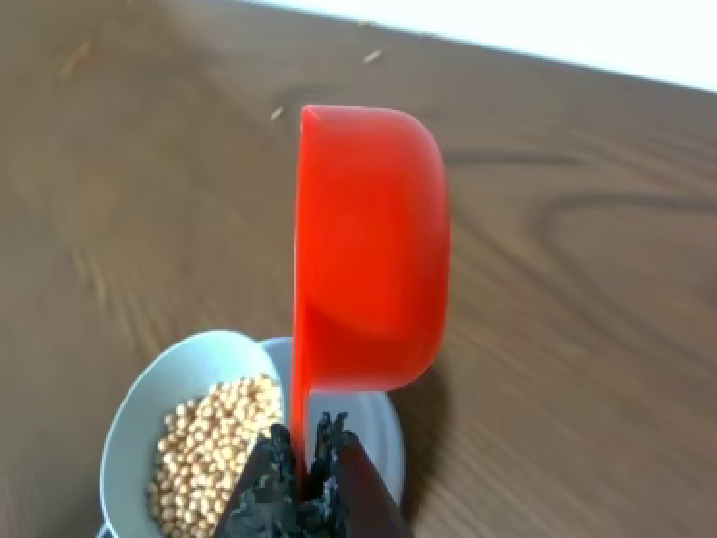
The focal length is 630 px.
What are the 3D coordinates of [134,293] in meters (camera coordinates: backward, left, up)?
(-0.541, 0.201, -0.022)

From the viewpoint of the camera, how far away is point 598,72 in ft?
1.36

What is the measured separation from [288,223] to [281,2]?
0.31m

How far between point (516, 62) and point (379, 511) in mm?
433

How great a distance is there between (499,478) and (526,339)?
74 millimetres

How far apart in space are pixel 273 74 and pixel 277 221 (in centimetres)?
19.3

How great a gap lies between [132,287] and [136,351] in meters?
0.07

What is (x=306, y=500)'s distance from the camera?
0.268ft

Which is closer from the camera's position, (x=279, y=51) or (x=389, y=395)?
(x=389, y=395)

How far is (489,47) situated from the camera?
0.47m

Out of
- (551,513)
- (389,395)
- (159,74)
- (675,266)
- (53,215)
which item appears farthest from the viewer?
(159,74)

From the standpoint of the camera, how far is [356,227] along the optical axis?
9.5 centimetres

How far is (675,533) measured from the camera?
273mm

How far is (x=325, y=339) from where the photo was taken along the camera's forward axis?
0.10 meters

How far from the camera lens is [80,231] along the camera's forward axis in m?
0.65

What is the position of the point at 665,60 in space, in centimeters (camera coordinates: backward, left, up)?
(-37.4, -17.3, 11.8)

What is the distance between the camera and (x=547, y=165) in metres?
0.40

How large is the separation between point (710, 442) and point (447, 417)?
11.9 centimetres

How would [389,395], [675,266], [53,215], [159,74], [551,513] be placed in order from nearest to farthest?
[551,513], [675,266], [389,395], [53,215], [159,74]

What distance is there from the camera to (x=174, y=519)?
325mm

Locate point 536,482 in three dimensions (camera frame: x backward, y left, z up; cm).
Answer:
(-30.7, -8.3, -10.1)

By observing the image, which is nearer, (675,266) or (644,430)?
(644,430)

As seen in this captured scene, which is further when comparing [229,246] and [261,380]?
[229,246]
